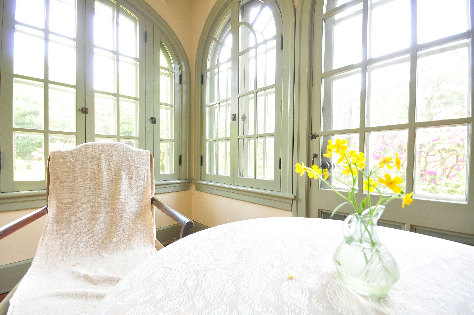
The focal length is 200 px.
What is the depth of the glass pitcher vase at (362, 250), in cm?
42.3
